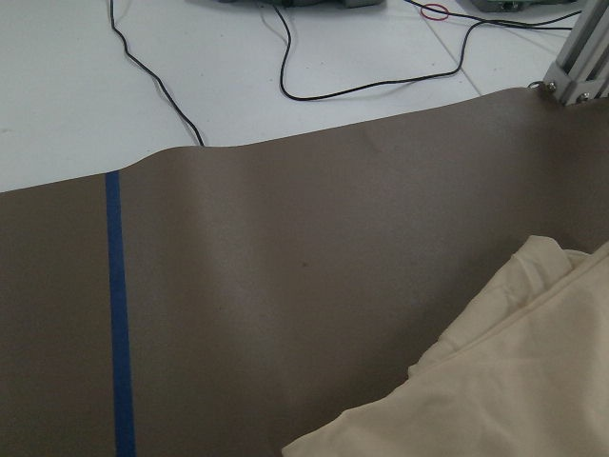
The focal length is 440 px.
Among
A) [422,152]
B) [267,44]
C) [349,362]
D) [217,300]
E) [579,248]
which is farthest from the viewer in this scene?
[267,44]

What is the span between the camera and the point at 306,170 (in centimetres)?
33.7

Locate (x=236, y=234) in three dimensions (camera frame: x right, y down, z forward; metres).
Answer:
(-0.047, 0.002, 0.305)

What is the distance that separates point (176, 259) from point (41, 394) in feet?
0.35

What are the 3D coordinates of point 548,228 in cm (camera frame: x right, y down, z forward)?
(17.0, -0.2, 30.9)

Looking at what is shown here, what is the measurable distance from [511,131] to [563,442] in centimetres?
23.2

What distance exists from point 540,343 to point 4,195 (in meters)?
0.37

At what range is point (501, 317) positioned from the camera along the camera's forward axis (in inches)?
10.46

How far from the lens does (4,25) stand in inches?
24.51

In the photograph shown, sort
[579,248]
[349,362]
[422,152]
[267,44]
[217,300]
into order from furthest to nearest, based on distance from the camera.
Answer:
[267,44] > [422,152] > [579,248] > [217,300] > [349,362]

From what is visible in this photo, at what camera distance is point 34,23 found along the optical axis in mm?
625

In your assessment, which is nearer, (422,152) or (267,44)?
(422,152)

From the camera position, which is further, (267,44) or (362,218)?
(267,44)

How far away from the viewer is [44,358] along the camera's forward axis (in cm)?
25.8

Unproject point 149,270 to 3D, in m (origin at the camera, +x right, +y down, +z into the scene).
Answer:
(-0.101, 0.026, 0.289)

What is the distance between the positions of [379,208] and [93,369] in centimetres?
21.0

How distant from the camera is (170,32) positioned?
61.3 cm

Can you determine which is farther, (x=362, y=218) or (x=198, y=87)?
(x=198, y=87)

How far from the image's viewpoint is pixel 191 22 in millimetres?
627

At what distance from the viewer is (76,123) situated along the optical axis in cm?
51.3

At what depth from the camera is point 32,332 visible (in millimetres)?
266

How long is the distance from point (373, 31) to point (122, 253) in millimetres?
484

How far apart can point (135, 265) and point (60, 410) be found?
9.4 cm
